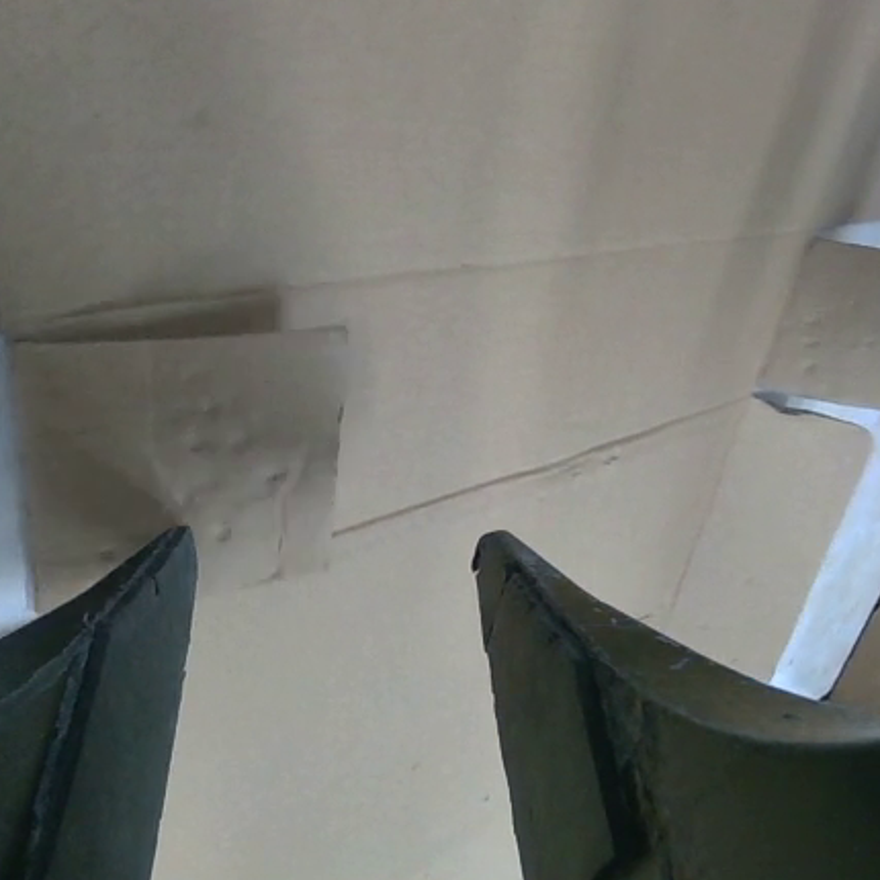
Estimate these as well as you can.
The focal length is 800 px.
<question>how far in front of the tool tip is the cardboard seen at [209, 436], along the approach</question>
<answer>0.02 m in the pointing direction.</answer>
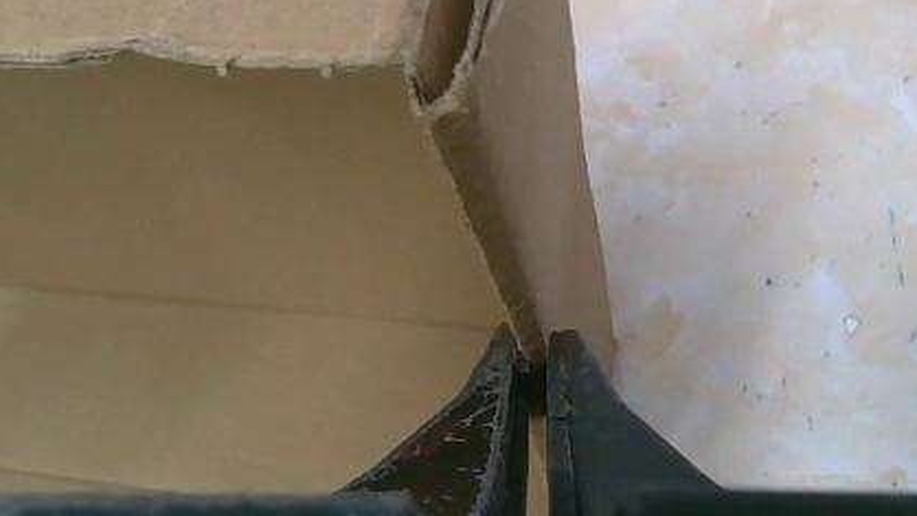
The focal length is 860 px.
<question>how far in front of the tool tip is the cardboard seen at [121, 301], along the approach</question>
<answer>0.08 m in the pointing direction.</answer>
